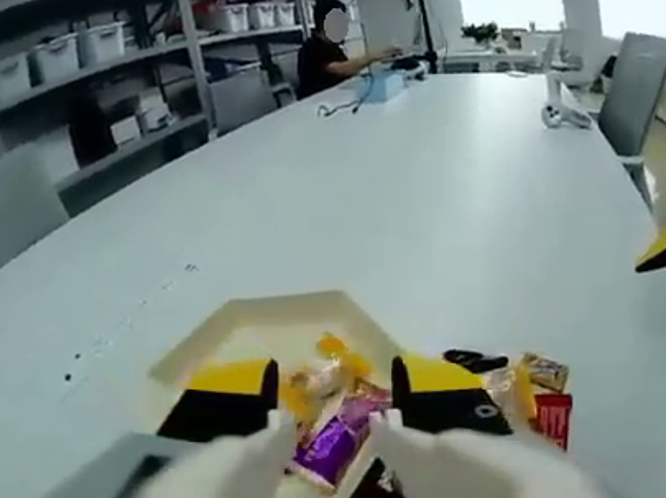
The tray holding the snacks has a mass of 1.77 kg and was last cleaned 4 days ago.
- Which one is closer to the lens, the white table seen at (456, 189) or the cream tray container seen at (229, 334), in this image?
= cream tray container
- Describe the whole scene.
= A gripper with black and yellow tips reaches over a shallow, pale tray of wrapped snacks, with more packets lying to its right. The long table stretches away towards a person sitting at the far end. Shelves with white bins stand on the left, and there are chairs around the table and bright windows at the back.
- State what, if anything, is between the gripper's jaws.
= A shiny, wrapped snack lies between the gripper's jaws, though it isn't clear whether they are gripping it.
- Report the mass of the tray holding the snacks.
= The tray's mass is 1.77 kg.
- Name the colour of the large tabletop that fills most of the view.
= The large tabletop is white.
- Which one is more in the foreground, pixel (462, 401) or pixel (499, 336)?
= pixel (462, 401)
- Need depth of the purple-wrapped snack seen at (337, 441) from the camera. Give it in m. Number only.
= 0.199
